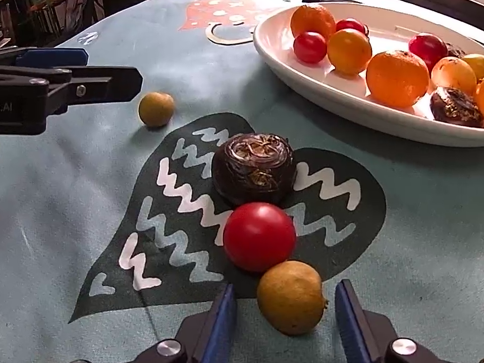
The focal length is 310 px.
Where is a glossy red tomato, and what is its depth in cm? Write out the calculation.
Position in the image: (259, 237)
Endpoints: (226, 254), (291, 217)
Span in pixels = √((291 − 226)² + (254 − 217)²) = 75 px
True span ≈ 3.1 cm
Depth = focal length × true span ÷ span in pixels = 310 × 3.1 ÷ 75 = 12.8 cm
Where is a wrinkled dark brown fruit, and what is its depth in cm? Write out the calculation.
Position in the image: (253, 168)
Endpoints: (212, 170), (295, 168)
Span in pixels = √((295 − 212)² + (170 − 168)²) = 83 px
True span ≈ 4.2 cm
Depth = focal length × true span ÷ span in pixels = 310 × 4.2 ÷ 83 = 15.7 cm
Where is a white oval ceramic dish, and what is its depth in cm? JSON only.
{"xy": [341, 103], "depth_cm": 16.3}
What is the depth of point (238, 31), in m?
0.306
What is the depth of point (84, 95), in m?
0.111
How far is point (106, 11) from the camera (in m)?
1.396
